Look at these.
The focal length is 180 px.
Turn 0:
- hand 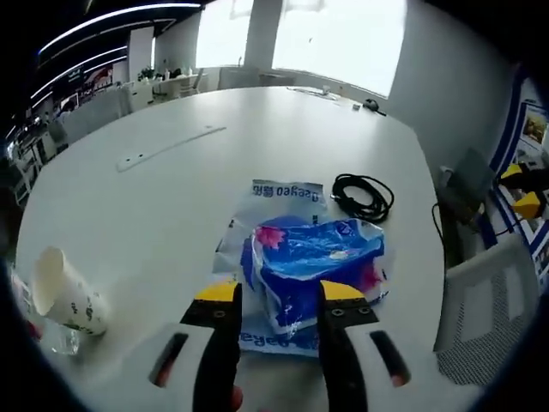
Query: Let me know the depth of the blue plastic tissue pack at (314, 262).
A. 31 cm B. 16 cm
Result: B
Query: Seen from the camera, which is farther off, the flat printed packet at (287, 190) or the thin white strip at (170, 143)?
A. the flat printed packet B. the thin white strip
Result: B
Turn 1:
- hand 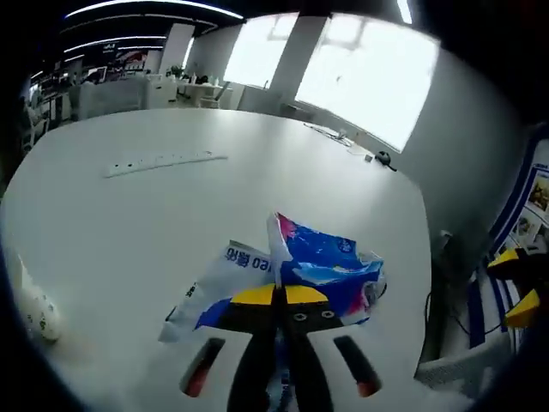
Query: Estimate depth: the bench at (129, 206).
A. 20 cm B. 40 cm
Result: A
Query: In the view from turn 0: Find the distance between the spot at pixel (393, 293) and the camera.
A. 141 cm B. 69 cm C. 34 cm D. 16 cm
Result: D
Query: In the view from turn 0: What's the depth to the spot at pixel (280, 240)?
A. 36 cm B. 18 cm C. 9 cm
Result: B
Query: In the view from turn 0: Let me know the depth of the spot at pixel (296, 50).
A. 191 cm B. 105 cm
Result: A
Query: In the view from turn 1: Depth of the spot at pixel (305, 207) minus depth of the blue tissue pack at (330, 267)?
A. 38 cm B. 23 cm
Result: B
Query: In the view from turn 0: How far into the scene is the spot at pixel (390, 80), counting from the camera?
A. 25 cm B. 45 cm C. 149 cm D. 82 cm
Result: C
